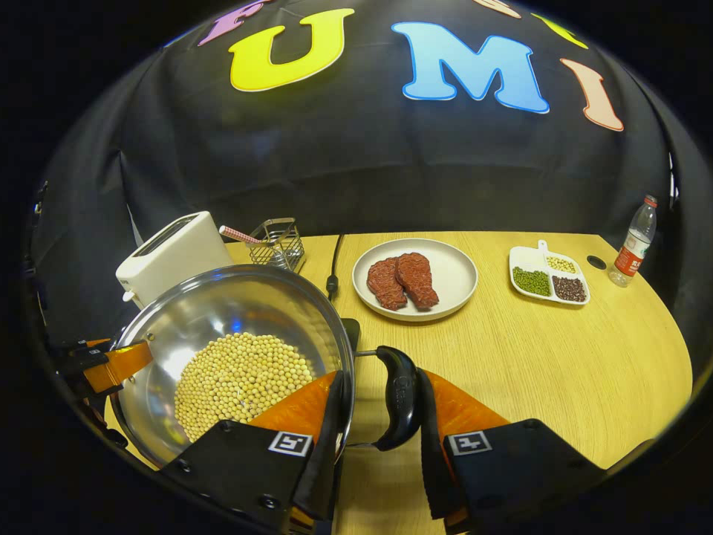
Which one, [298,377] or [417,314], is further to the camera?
[417,314]

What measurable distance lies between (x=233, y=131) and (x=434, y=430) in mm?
685

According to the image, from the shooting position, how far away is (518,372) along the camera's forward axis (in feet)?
0.721

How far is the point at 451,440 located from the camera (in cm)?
5.7

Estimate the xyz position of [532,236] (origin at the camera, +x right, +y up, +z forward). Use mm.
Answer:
(437, 92, 473)

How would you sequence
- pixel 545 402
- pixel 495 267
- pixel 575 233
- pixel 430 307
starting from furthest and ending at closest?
pixel 575 233
pixel 495 267
pixel 430 307
pixel 545 402

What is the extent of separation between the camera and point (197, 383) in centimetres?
17.4

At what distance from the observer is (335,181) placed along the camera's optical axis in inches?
20.59

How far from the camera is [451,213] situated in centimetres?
52.5

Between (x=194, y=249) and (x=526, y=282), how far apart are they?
1.874ft

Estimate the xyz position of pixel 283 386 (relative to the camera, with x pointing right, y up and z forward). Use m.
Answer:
(-0.067, -0.117, 0.178)

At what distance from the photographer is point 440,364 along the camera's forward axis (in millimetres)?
262

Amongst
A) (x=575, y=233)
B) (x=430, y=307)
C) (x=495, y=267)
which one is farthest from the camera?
(x=575, y=233)

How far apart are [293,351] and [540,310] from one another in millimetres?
358

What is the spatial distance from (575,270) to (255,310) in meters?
0.540

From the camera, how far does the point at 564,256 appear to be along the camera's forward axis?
1.166 ft

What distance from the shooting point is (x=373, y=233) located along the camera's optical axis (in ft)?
1.865

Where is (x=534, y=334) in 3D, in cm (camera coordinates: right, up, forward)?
(25.1, -10.8, 25.7)

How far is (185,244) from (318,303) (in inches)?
11.56

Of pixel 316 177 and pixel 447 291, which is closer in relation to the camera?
pixel 447 291

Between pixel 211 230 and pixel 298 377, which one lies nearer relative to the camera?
pixel 298 377

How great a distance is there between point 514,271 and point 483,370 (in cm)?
22.2

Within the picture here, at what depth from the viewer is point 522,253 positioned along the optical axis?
1.290 ft
